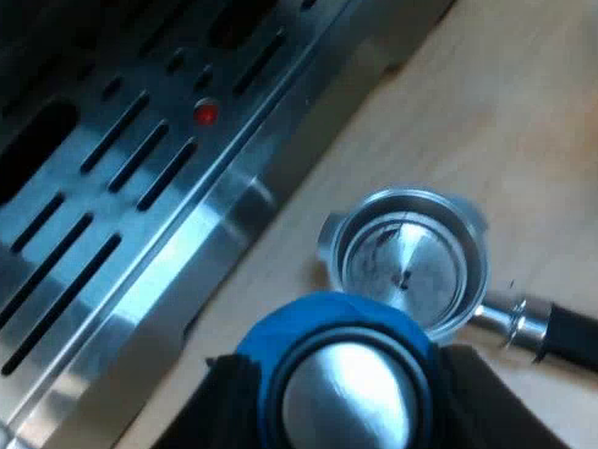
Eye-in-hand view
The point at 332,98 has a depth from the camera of 32.3 cm.
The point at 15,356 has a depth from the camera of 28.5 cm.
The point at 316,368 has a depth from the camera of 9.8 cm.
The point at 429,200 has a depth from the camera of 27.8 cm.
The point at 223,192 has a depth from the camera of 30.1 cm.
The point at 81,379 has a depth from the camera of 28.1 cm.
